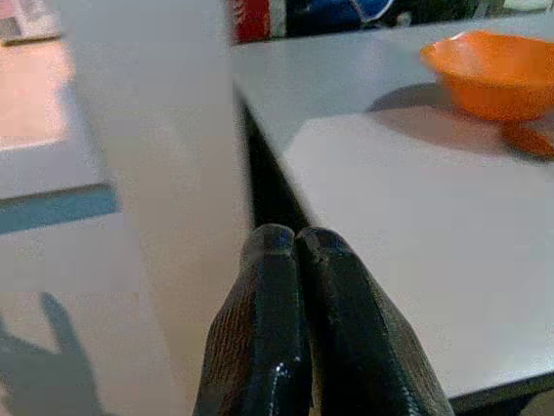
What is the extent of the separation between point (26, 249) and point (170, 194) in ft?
0.387

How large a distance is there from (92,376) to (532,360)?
1.269 feet

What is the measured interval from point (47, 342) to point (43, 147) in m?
0.208

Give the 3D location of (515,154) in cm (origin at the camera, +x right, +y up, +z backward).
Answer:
(22.7, 5.1, -38.7)

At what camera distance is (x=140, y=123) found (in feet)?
0.831

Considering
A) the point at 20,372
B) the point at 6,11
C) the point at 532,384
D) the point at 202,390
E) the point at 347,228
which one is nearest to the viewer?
the point at 202,390

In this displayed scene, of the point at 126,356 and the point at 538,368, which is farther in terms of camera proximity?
the point at 126,356

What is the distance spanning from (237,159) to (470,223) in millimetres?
182

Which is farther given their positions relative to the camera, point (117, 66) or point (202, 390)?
point (117, 66)

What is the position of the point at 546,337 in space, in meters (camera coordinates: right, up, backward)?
(0.147, -0.071, -0.222)

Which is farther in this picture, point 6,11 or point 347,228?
point 6,11

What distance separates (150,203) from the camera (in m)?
0.291

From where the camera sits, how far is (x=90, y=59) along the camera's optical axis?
0.737ft

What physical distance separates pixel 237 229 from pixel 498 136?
290mm

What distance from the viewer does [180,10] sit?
0.724ft

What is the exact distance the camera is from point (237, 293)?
70 millimetres

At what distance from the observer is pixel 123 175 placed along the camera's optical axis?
0.272 m

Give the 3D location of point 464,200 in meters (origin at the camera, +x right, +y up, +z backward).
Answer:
(0.154, 0.006, -0.331)

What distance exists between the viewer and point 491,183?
0.351 m

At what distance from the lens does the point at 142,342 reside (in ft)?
1.267

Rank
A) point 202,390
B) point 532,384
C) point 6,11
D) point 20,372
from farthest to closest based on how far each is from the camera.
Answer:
point 6,11 > point 20,372 > point 532,384 > point 202,390

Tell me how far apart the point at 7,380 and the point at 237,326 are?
0.429 m

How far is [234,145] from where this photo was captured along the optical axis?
0.281 meters
